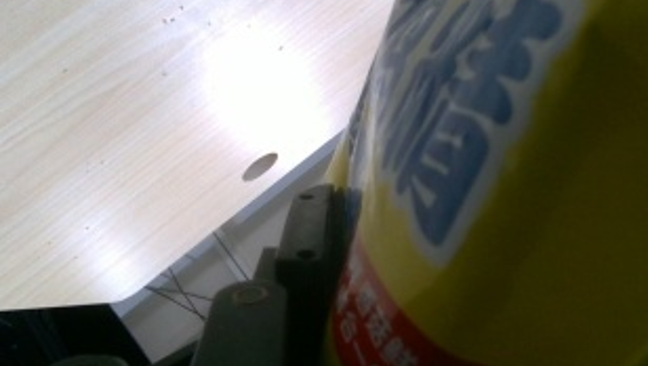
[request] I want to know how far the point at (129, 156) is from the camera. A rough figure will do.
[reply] approximately 36 centimetres
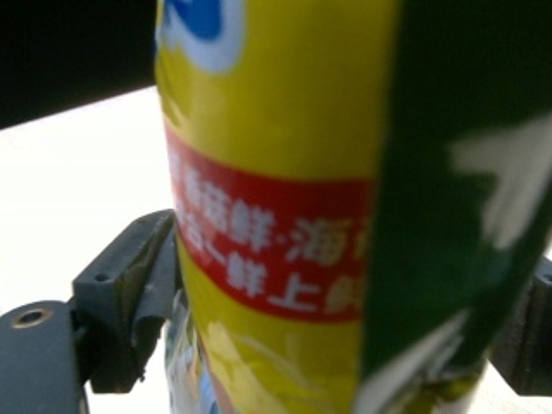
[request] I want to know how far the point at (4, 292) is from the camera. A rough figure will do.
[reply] approximately 21 centimetres
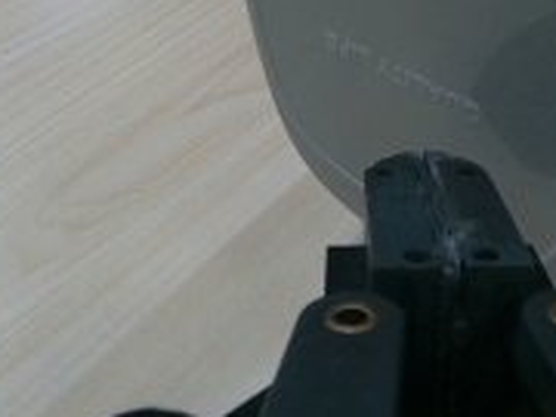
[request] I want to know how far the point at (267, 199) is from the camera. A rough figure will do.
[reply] approximately 28 centimetres
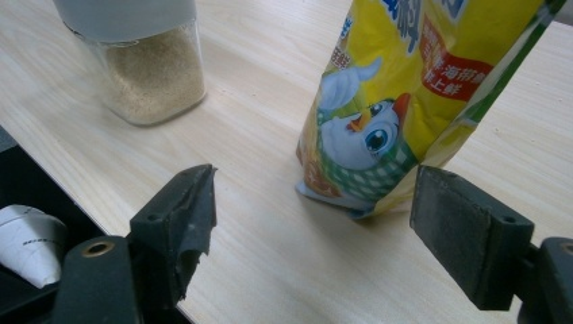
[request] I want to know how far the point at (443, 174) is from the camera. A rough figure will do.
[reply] approximately 9 centimetres
